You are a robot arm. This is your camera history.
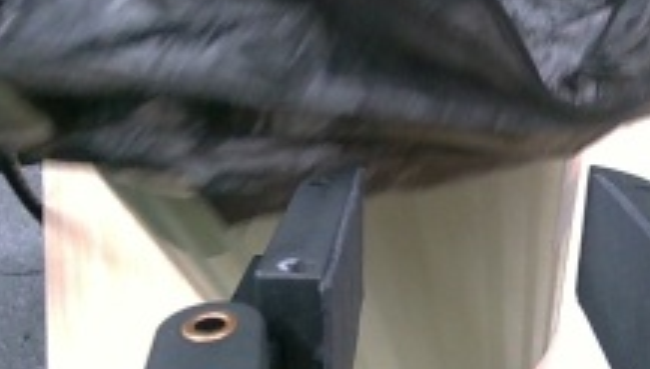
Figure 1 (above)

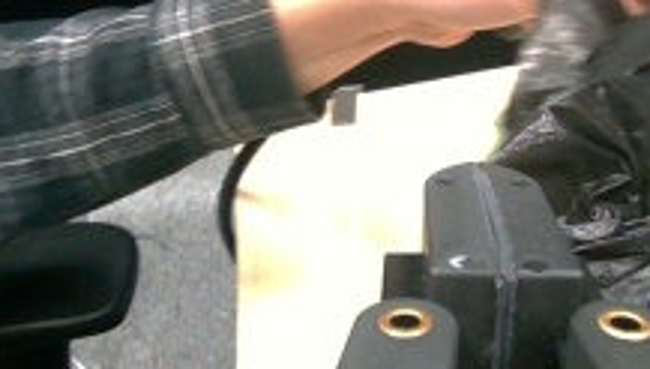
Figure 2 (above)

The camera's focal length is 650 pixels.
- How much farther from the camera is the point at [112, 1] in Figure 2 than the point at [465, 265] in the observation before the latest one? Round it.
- 98 cm
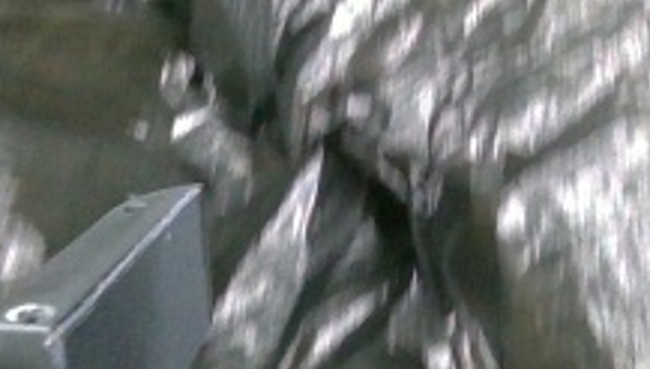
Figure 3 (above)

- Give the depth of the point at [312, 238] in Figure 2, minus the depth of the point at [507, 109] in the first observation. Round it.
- 28 cm
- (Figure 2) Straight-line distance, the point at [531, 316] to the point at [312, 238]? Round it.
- approximately 34 cm
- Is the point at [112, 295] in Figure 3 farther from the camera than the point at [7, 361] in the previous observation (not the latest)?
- no
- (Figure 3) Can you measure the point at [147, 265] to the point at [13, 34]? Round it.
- approximately 10 cm
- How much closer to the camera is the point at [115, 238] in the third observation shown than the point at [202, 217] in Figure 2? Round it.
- 140 cm
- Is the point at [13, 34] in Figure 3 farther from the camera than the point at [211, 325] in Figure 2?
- no
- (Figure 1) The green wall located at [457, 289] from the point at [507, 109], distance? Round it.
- approximately 10 cm
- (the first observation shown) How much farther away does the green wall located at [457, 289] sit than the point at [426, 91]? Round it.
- approximately 9 cm
